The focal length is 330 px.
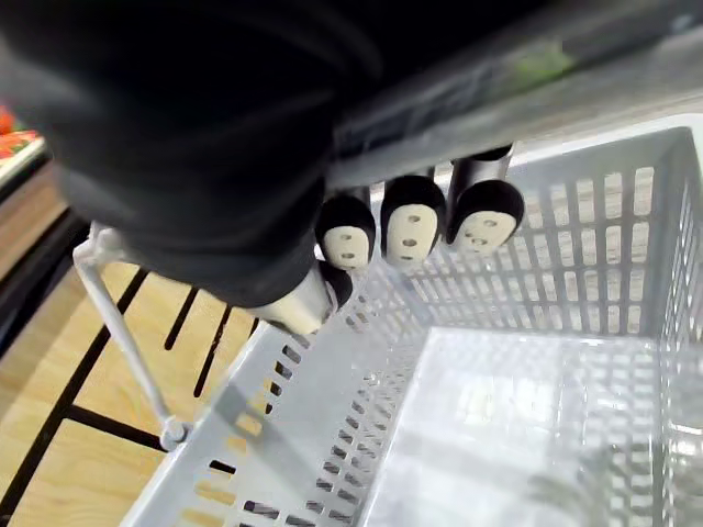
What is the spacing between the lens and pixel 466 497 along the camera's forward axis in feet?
0.91

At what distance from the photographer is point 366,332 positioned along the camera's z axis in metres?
0.32

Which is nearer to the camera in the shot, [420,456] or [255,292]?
[255,292]

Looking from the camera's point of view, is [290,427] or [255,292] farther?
[290,427]

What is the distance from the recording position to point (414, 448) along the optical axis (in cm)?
32.0

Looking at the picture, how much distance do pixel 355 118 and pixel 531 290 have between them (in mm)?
282

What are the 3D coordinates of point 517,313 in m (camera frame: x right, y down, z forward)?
(0.168, 0.036, 0.318)

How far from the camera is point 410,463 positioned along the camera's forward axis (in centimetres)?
31.3

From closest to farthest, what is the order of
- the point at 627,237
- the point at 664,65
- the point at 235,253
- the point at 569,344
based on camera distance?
the point at 664,65 < the point at 235,253 < the point at 627,237 < the point at 569,344

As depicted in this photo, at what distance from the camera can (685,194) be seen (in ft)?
0.55

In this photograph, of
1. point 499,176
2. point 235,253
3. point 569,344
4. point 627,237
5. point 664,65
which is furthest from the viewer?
point 569,344

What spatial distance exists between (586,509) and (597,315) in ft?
0.49

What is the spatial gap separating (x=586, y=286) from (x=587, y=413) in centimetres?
10.4

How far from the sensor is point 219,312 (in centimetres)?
71.9

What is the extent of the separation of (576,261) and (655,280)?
0.05 metres

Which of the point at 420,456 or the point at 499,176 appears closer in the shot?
the point at 499,176

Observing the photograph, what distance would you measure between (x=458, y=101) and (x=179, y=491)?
221 mm

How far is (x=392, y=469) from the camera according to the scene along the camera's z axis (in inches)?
12.48

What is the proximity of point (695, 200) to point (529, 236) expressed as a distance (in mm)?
96

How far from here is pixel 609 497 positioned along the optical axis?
9.41 inches

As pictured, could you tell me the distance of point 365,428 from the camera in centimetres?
31.1

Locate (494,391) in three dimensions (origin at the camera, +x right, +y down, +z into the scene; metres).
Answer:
(0.145, 0.109, 0.315)

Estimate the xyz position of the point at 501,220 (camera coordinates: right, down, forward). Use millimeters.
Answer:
(45, -16, 93)
